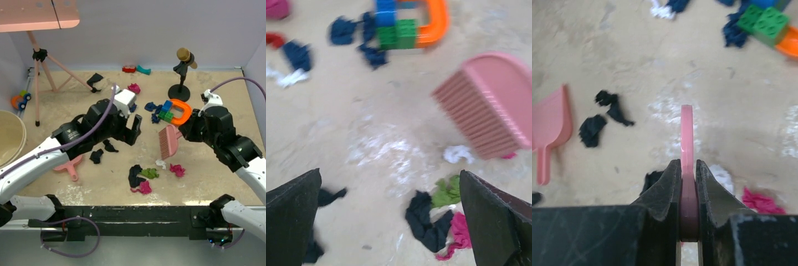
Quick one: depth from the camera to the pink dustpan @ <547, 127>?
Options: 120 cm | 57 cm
57 cm

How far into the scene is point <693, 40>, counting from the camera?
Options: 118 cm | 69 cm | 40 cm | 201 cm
40 cm

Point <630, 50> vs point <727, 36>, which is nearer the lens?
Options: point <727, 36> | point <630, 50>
point <727, 36>

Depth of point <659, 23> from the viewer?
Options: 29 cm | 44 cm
44 cm

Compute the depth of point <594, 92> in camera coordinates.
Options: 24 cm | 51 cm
51 cm

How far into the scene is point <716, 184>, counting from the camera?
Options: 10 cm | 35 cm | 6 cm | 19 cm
10 cm

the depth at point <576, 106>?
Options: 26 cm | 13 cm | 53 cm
53 cm

